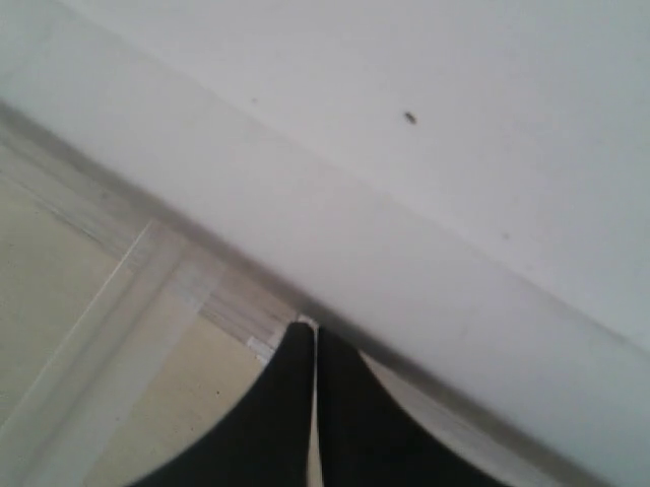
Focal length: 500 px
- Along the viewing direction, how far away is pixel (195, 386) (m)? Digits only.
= 0.287
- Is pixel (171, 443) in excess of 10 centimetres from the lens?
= yes
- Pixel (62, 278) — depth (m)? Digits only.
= 0.305
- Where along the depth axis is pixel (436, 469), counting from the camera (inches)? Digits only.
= 2.5
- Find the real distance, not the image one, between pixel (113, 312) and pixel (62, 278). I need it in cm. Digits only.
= 3.9
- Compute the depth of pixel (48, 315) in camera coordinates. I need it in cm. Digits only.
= 29.7
